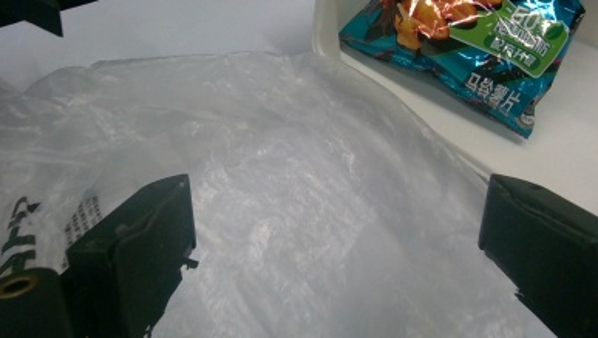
### Point to a plastic bag, then give the depth in cm.
(291, 155), 22.9 cm

### Find a chip bag. Give the pixel, then the depth in cm.
(475, 39), 21.3 cm

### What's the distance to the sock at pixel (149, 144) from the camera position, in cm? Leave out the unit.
can't see any sock

